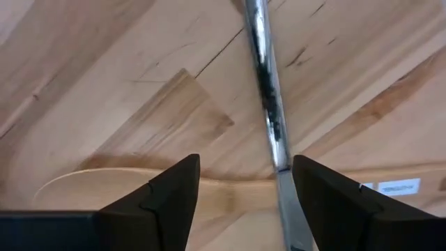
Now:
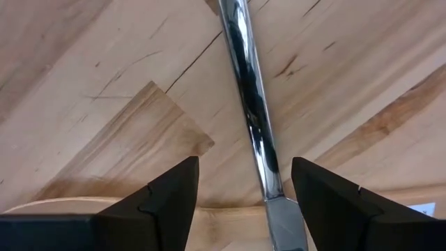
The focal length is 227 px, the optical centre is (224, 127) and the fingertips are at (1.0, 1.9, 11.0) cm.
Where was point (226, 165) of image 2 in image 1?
[243, 143]
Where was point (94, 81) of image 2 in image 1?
[136, 67]
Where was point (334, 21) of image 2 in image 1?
[336, 20]
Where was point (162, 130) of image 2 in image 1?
[189, 111]
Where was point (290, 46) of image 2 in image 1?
[300, 40]
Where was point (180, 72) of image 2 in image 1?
[208, 61]
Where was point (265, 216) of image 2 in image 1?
[275, 188]
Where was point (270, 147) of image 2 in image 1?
[281, 129]
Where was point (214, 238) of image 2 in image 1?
[231, 207]
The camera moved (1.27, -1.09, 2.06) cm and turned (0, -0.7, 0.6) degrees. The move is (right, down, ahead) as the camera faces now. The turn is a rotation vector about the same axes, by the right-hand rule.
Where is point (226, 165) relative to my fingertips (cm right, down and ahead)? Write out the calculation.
In image 1: (243, 143)
Lens distortion: small
Corrected for the turn = (243, 143) rotated by (0, 0.7, -0.6) degrees = (246, 143)
Parallax in y = 143 - 165 = -22 px
Pixels from centre = 143 - 127 = 16 px
Depth = (focal length * move down - pixels from centre * move ahead) / parallax = (227 * (-1.09) - 16 * 2.06) / (-22) = (-247.43 - 32.96) / (-22) = -280.39 / (-22) = 12.7 cm
Right of the camera = (x - centre x) * depth / focal length = (226 - 224) * 12.7 / 227 = 0.1 cm
Down from the camera = (y - centre y) * depth / focal length = (165 - 127) * 12.7 / 227 = 2.1 cm
From the fingertips = (right, down, depth) - fingertips = (0.1, 2.1, 12.7) - (1.0, 1.9, 11.0) = (-0.9, 0.2, 1.7) cm
Between the fingers? no
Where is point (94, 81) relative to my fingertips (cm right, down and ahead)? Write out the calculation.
In image 1: (136, 67)
Lens distortion: small
Corrected for the turn = (136, 67) rotated by (0, 0.7, -0.6) degrees = (139, 68)
Parallax in x = 139 - 94 = 45 px
Pixels from centre = 139 - 224 = -85 px
Depth = (focal length * move right - pixels from centre * move ahead) / parallax = (227 * 1.27 - (-85) * 2.06) / 45 = (288.29 - (-175.1)) / 45 = 463.39 / 45 = 10.3 cm
Right of the camera = (x - centre x) * depth / focal length = (94 - 224) * 10.3 / 227 = -5.9 cm
Down from the camera = (y - centre y) * depth / focal length = (81 - 127) * 10.3 / 227 = -2.1 cm
From the fingertips = (right, down, depth) - fingertips = (-5.9, -2.1, 10.3) - (1.0, 1.9, 11.0) = (-6.9, -4.0, -0.7) cm
Between the fingers? no
